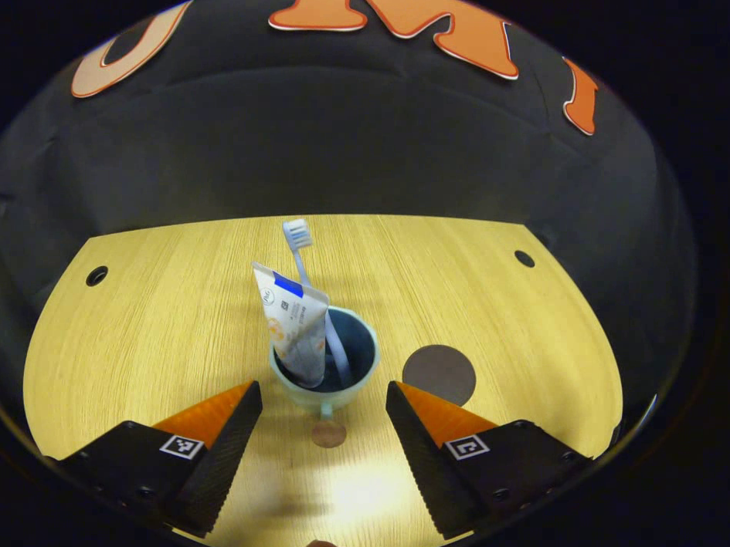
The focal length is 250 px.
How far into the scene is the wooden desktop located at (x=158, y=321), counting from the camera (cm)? 25.1
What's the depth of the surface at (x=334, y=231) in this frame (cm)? 45.5
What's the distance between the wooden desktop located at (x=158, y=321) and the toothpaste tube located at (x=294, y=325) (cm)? 27.8
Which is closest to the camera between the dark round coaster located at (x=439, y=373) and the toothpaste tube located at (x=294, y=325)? toothpaste tube
